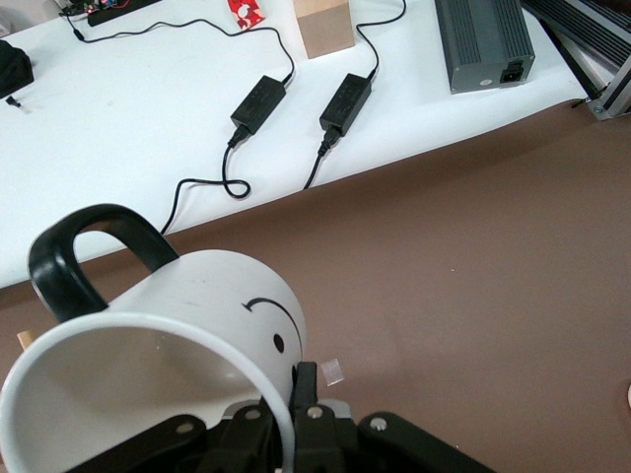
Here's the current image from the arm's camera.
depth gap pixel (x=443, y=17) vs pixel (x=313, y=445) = 55.6 cm.
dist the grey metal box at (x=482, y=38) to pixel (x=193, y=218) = 55.7 cm.
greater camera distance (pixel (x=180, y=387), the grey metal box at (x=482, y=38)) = The grey metal box at (x=482, y=38).
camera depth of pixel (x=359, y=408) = 49.1 cm.
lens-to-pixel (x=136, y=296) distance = 12.6 cm.
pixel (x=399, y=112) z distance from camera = 65.0 cm.
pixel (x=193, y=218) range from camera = 65.3 cm.
